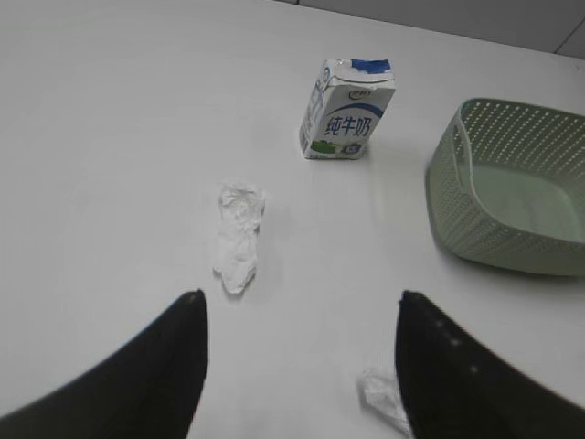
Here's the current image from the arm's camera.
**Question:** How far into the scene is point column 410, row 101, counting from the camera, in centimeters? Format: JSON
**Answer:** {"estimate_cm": 55.5}

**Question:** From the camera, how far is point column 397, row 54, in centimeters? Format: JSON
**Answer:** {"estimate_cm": 59.8}

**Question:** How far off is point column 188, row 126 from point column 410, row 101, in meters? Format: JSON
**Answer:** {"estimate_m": 0.273}

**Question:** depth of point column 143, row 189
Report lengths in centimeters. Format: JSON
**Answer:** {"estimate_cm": 41.4}

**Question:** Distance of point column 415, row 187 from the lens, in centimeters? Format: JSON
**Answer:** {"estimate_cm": 48.4}

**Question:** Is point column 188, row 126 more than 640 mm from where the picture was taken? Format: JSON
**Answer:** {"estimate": false}

